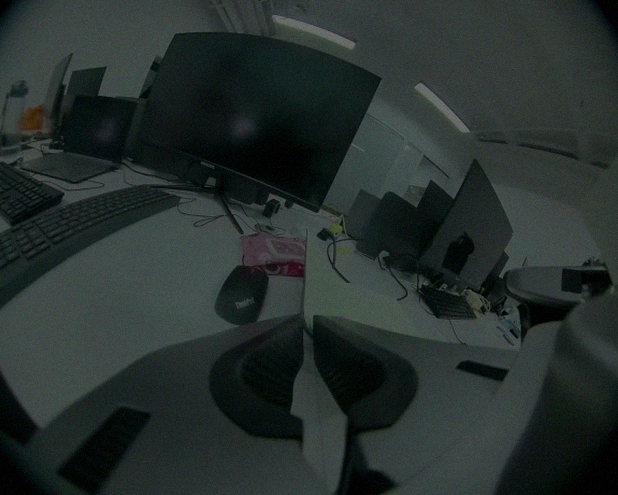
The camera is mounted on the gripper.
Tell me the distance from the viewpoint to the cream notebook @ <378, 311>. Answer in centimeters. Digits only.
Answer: 29.2
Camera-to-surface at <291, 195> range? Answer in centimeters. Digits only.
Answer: 38.3
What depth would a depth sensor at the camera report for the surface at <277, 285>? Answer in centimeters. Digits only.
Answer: 26.9
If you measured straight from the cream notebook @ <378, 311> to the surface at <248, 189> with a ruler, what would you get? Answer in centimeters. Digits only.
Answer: 48.7
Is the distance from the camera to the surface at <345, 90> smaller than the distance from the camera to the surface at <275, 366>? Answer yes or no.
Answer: No.
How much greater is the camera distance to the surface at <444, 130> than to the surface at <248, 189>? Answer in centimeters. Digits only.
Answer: 192.3
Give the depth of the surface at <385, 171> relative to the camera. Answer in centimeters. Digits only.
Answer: 282.7
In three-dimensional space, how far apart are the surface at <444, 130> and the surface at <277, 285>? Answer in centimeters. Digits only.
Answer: 447.2
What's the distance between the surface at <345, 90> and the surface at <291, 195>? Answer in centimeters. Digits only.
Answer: 27.7
